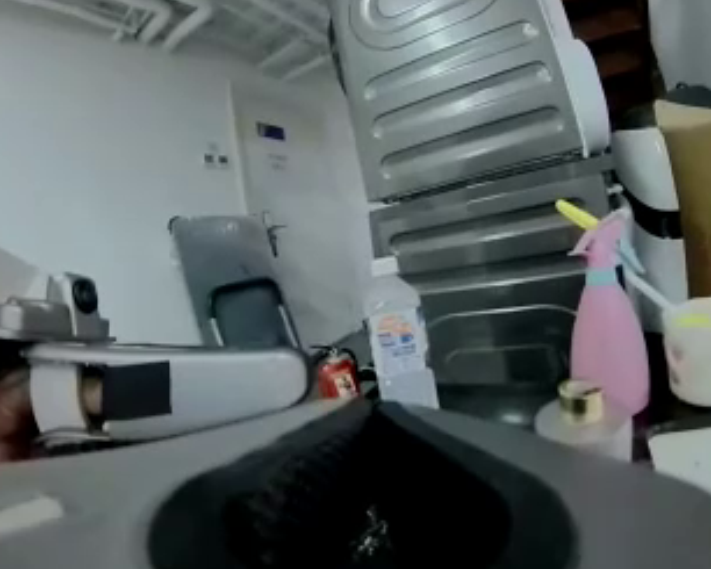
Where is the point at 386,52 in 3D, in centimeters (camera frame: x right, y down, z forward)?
(6.7, -52.1, 68.1)

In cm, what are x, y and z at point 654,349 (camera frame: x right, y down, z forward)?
(39.3, 10.1, 38.2)

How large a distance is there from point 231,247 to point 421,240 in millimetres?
1493

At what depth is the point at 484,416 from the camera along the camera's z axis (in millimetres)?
389

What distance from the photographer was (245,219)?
83.90 inches

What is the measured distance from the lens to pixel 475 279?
69.5cm

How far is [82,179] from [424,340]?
6.067ft

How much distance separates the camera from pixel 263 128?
2.489 meters

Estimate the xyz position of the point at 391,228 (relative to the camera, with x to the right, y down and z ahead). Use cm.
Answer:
(8.0, -12.3, 77.0)

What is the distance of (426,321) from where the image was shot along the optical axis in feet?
2.531

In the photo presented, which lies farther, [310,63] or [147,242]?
[310,63]

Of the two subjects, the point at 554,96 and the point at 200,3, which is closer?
the point at 554,96

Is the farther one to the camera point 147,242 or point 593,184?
point 147,242

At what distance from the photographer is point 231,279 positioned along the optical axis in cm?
189.8

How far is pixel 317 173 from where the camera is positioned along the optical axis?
2970mm

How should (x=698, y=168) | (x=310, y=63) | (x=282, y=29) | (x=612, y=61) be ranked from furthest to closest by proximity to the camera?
(x=310, y=63) > (x=282, y=29) > (x=612, y=61) > (x=698, y=168)

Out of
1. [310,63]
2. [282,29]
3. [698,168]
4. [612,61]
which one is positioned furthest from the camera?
[310,63]

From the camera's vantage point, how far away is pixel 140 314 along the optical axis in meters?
1.662

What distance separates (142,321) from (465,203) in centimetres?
167.6

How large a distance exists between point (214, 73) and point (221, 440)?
2.719 m

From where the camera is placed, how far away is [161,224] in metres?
1.798

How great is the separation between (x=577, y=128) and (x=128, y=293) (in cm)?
192.0

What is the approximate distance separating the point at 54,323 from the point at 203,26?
2.708 m
